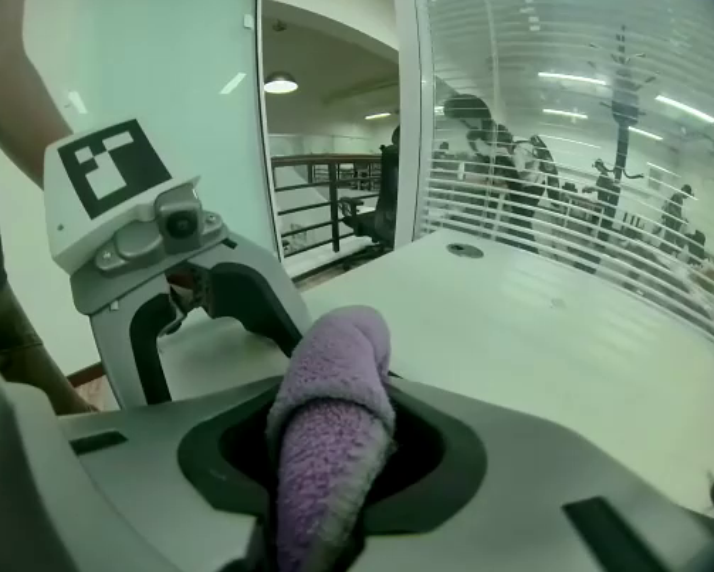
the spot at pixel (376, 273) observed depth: 0.301 meters
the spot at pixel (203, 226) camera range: 0.112 meters
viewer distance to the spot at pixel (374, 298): 0.247 meters
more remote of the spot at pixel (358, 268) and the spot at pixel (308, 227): the spot at pixel (308, 227)
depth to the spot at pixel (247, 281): 0.136 meters
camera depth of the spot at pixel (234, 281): 0.135 meters
